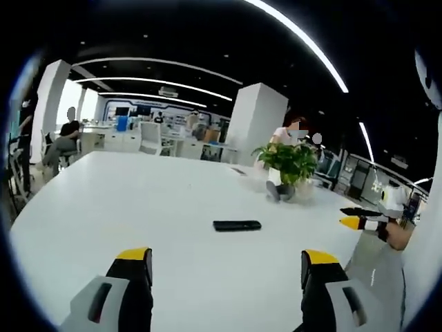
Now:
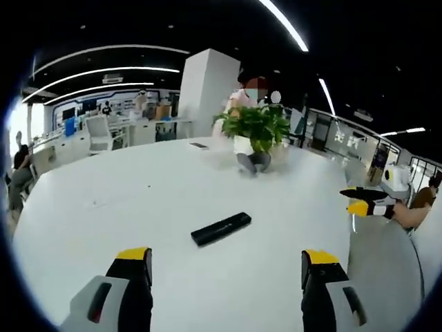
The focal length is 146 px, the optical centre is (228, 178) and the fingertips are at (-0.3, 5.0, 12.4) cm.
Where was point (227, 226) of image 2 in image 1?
[242, 226]
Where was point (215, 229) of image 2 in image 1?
[232, 225]
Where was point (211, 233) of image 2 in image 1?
[229, 226]
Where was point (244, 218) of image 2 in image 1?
[256, 224]
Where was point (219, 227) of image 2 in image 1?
[236, 224]
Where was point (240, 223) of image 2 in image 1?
[252, 226]
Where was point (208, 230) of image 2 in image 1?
[227, 223]
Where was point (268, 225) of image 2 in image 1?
[276, 234]
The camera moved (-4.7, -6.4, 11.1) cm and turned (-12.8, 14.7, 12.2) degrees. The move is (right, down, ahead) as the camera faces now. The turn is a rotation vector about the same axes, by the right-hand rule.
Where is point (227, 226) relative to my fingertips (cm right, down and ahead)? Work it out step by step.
Same point in image 1: (242, 226)
Lens distortion: small
Corrected for the turn = (242, 226) rotated by (12.8, -14.7, -12.2) degrees = (211, 192)
Disparity in y = 192 − 226 = -34 px
Pixels from centre = 192 − 178 = 14 px
Depth = (focal length × move down − pixels from centre × move ahead) ÷ disparity = (146 × (-6.4) − 14 × 11.1) ÷ (-34) = (-934.4 − 155.4) ÷ (-34) = -1089.8 ÷ (-34) = 32.1 cm
Right of the camera ≈ -0.3 cm
Down from the camera ≈ 10.9 cm
Offset = (right, down, depth) − fingertips = (-0.3, 10.9, 32.1) − (-0.3, 5.0, 12.4) = (0.0, 5.9, 19.7) cm
Is that point where the fingertips would close? no
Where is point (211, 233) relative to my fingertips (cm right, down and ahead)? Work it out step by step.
Same point in image 1: (229, 226)
Lens distortion: small
Corrected for the turn = (229, 226) rotated by (12.8, -14.7, -12.2) degrees = (198, 195)
Disparity in y = 195 − 233 = -38 px
Pixels from centre = 195 − 178 = 17 px
Depth = (focal length × move down − pixels from centre × move ahead) ÷ disparity = (146 × (-6.4) − 17 × 11.1) ÷ (-38) = (-934.4 − 188.7) ÷ (-38) = -1123.1 ÷ (-38) = 29.6 cm
Right of the camera ≈ -3.6 cm
Down from the camera ≈ 11.7 cm
Offset = (right, down, depth) − fingertips = (-3.6, 11.7, 29.6) − (-0.3, 5.0, 12.4) = (-3.3, 6.7, 17.2) cm
Is that point where the fingertips would close? no
